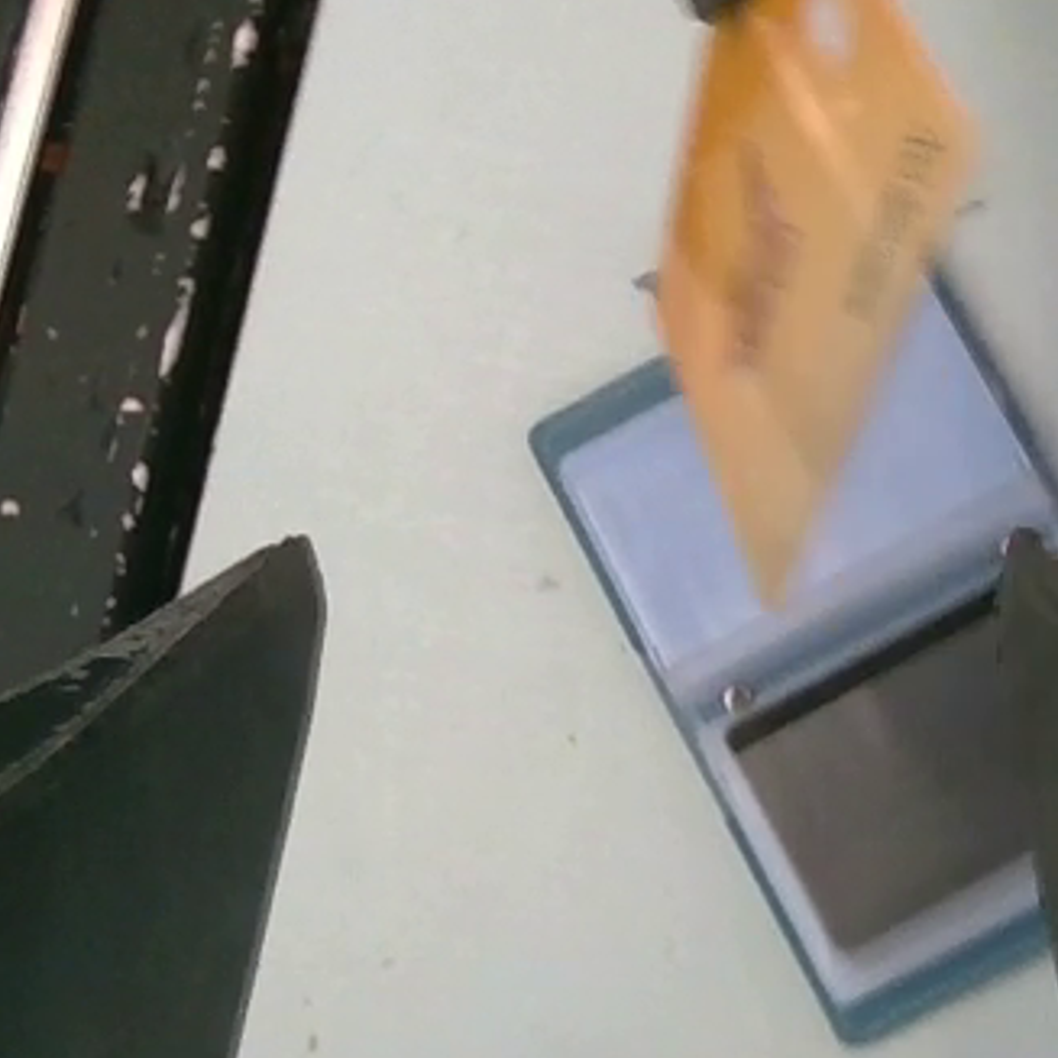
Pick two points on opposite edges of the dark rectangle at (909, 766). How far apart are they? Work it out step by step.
True size ~ 5.1 cm
Opposite edges: (857, 669), (972, 882)
Size in pixels = sqrt((972 - 857)**2 + (882 - 669)**2) = 242 px
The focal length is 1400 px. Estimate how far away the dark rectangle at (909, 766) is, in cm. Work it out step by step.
Distance from the camera = focal length * true size / size in pixels = 1400 * 5.1 / 242 = 29.5 cm
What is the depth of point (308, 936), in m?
0.323
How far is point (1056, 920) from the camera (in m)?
0.127
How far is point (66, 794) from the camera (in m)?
0.086
